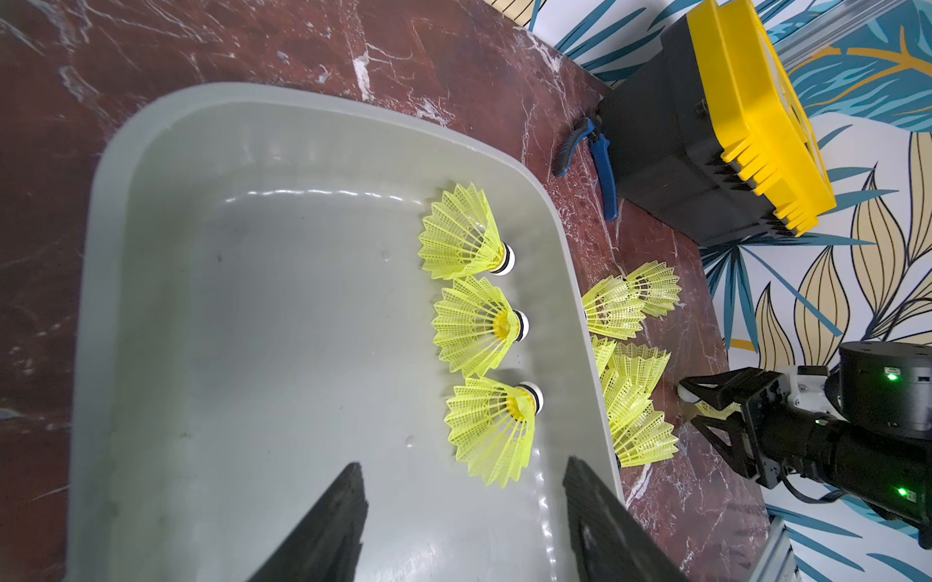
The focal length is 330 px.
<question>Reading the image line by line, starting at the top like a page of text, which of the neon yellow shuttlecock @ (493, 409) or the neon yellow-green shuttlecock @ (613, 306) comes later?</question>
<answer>The neon yellow shuttlecock.</answer>
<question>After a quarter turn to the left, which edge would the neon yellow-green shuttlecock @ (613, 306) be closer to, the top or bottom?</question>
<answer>Top.</answer>
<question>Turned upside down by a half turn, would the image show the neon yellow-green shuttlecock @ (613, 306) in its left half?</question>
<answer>Yes.</answer>
